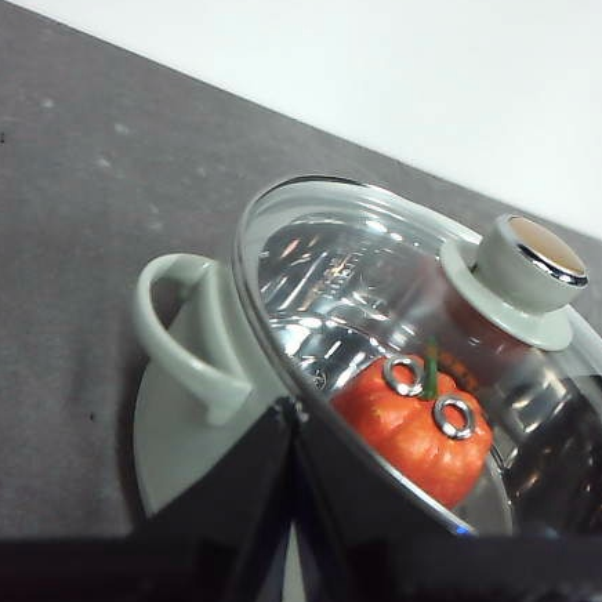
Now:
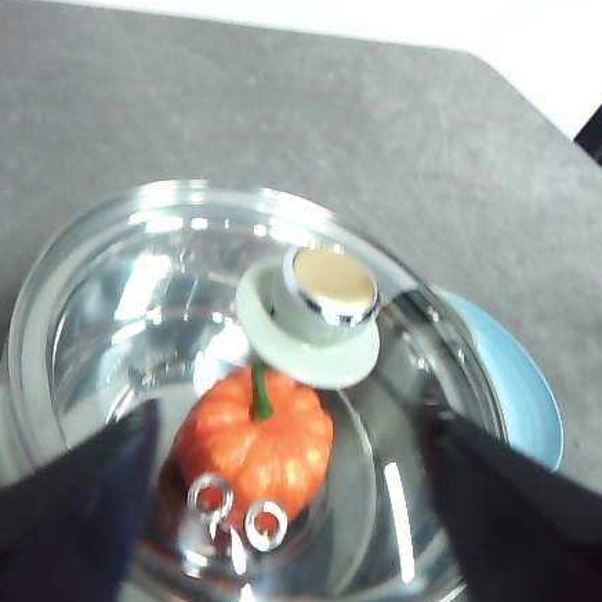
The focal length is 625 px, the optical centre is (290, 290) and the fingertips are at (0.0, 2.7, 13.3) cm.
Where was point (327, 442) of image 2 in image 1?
[485, 447]
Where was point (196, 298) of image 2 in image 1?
[361, 324]
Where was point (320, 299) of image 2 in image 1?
[532, 250]
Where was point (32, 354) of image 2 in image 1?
[251, 248]
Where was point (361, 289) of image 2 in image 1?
[569, 264]
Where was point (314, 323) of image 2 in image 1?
[523, 267]
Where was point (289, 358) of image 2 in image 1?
[488, 305]
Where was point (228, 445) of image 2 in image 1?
[390, 404]
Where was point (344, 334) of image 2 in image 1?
[547, 294]
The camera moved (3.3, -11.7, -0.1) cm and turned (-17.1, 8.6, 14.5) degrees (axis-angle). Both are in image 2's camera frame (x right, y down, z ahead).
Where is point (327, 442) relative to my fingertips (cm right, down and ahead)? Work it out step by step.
Match in image 1: (485, 447)
Lens distortion: small
With the camera's turn undone = (485, 447) rotated by (17.1, -8.6, -14.5) degrees = (392, 218)
Shift in y = 218 - 442 = -224 px
Pixels from centre = 218 - 290 = -72 px
Depth = (focal length × move down - pixels from centre × move ahead) / shift = (625 × (-11.7) - (-72) × (-0.1)) / (-224) = (-7312.5 - 7.2) / (-224) = -7319.7 / (-224) = 32.7 cm
Right of the camera = (x - centre x) × depth / focal length = (327 - 290) × 32.7 / 625 = 1.9 cm
Down from the camera = (y - centre y) × depth / focal length = (442 - 290) × 32.7 / 625 = 8.0 cm
From the fingertips = (right, down, depth) - fingertips = (1.9, 8.0, 32.7) - (0.0, 2.7, 13.3) = (1.9, 5.3, 19.4) cm
Is that point where the fingertips would close? no
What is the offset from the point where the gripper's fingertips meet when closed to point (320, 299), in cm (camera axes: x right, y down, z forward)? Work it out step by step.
Match in image 1: (532, 250)
Lens distortion: small
With the camera's turn undone = (532, 250) rotated by (17.1, -8.6, -14.5) degrees = (402, 10)
Shift in y = 10 - 299 = -289 px
Pixels from centre = 10 - 290 = -280 px
Depth = (focal length × move down - pixels from centre × move ahead) / shift = (625 × (-11.7) - (-280) × (-0.1)) / (-289) = (-7312.5 - 28) / (-289) = -7340.5 / (-289) = 25.4 cm
Right of the camera = (x - centre x) × depth / focal length = (320 - 290) × 25.4 / 625 = 1.2 cm
Down from the camera = (y - centre y) × depth / focal length = (299 - 290) × 25.4 / 625 = 0.4 cm
From the fingertips = (right, down, depth) - fingertips = (1.2, 0.4, 25.4) - (0.0, 2.7, 13.3) = (1.2, -2.3, 12.1) cm
Is that point where the fingertips would close? no
